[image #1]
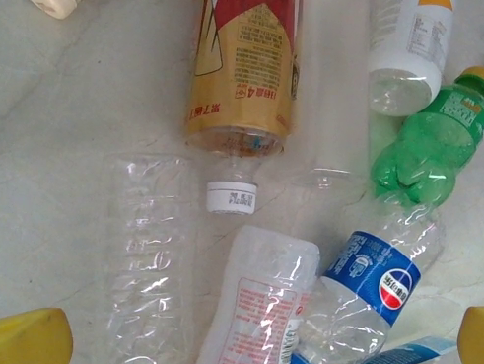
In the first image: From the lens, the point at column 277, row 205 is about 29 centimeters away.
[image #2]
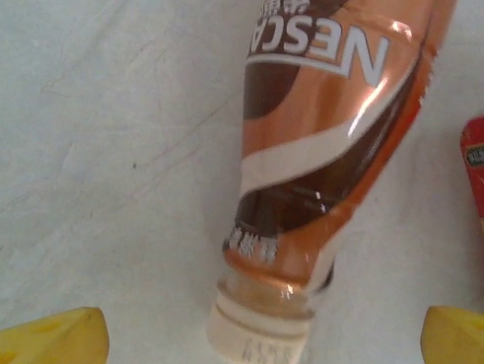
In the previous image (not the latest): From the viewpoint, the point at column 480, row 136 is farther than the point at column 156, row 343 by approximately 8 centimeters.
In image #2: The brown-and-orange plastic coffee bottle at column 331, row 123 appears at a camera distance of 10 centimeters.
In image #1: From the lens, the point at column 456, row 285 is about 34 centimeters away.
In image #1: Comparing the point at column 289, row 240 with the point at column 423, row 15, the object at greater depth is the point at column 423, row 15.
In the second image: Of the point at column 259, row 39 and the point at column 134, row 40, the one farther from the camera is the point at column 134, row 40.
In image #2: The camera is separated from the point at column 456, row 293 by 15 centimeters.
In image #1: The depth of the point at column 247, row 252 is 22 centimeters.
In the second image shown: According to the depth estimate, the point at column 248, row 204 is 12 centimeters from the camera.
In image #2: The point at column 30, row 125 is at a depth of 15 centimeters.
